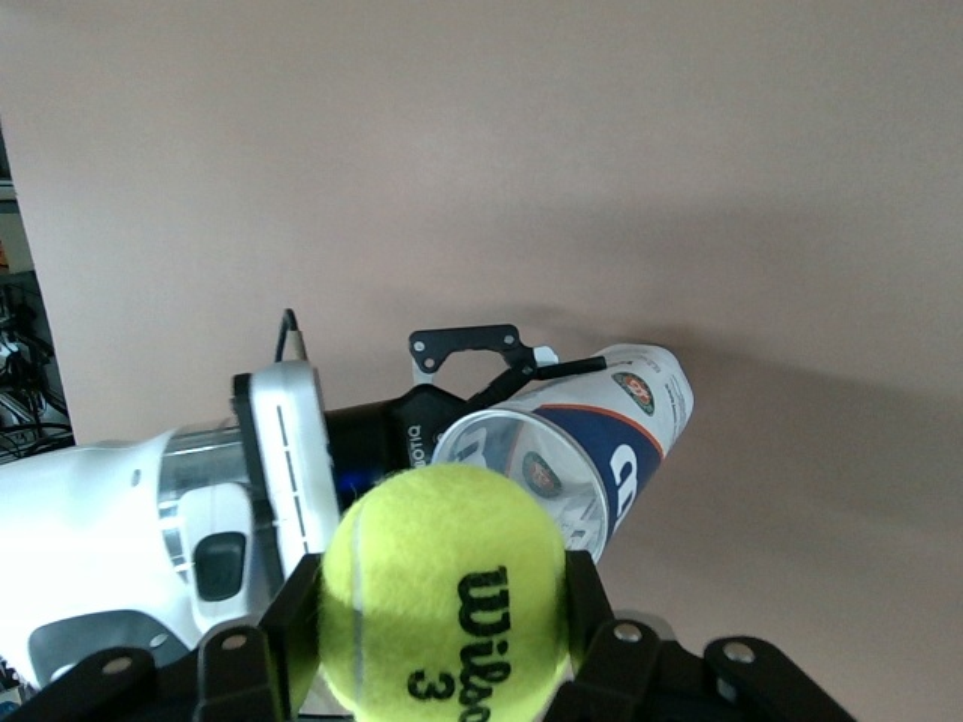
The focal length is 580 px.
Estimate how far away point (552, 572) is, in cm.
13.3
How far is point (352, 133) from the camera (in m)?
0.529
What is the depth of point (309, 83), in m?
0.548
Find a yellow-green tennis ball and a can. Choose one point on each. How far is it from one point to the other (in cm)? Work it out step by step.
Yellow-green tennis ball: at (443, 624), depth ≈ 12.0 cm
Can: at (583, 439), depth ≈ 24.6 cm
Difference in the image plane ≈ 5.4 cm
Depth difference = 24.6 - 12.0 = 12.6 cm
Total distance = √(difference in the image plane² + depth difference²) = √(5.4² + 12.6²) = 13.7 cm
